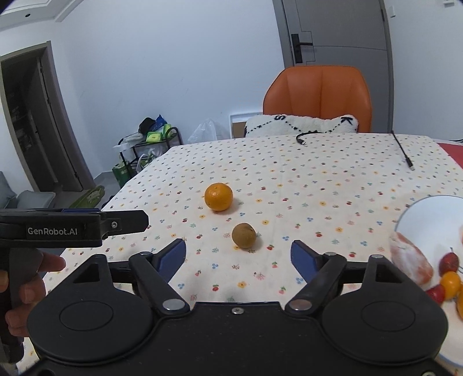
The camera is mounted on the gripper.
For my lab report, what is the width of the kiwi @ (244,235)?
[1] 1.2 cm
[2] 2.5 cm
[2] 2.5 cm
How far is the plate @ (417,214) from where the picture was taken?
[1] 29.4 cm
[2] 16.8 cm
[2] 16.8 cm
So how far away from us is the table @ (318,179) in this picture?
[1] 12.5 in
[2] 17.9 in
[1] 12.5 in
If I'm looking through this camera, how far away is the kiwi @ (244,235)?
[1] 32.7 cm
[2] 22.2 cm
[2] 22.2 cm
